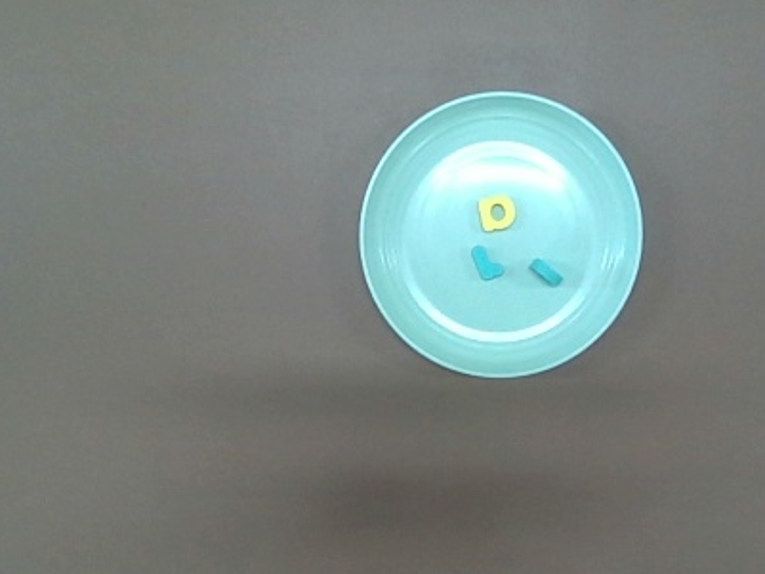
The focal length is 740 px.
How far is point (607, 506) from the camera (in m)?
0.579
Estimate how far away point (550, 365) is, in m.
0.534
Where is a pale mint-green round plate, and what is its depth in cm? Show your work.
Position in the image: (481, 321)
Edges: (359, 235), (641, 235)
Apparent size = 641 − 359 = 282 px
Actual size ≈ 19.8 cm
Distance from the camera = focal length × actual size ÷ apparent size = 740 × 19.8 ÷ 282 = 52.0 cm
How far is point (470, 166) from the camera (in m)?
0.528
